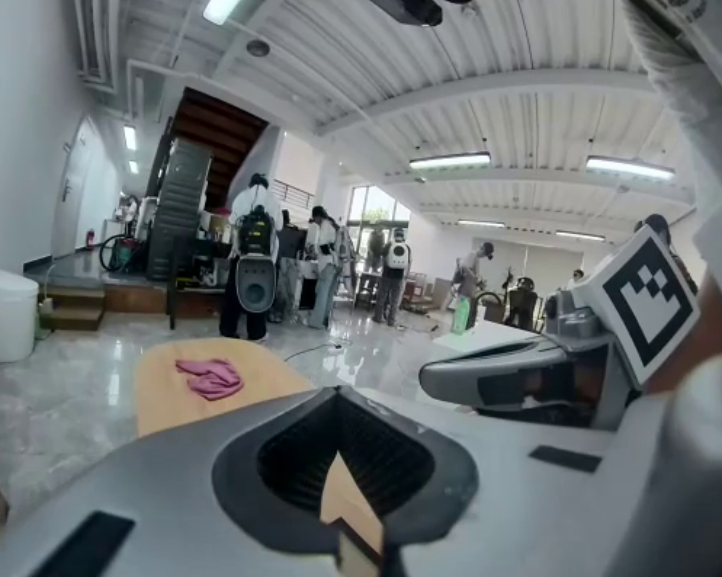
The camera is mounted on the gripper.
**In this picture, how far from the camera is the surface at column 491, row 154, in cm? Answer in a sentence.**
The camera sees the surface at column 491, row 154 at a depth of 275.4 centimetres.

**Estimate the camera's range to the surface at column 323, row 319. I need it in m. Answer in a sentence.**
The range from the camera to the surface at column 323, row 319 is 2.616 metres.

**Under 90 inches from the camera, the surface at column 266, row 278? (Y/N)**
Y

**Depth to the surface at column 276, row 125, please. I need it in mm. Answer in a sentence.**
The range from the camera to the surface at column 276, row 125 is 2571 millimetres.

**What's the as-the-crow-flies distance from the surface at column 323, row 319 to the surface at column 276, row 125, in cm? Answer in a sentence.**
The vector from the surface at column 323, row 319 to the surface at column 276, row 125 has a length of 283.5 centimetres.

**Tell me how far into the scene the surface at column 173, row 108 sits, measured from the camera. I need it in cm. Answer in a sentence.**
From the lens, the surface at column 173, row 108 is about 180.1 centimetres away.

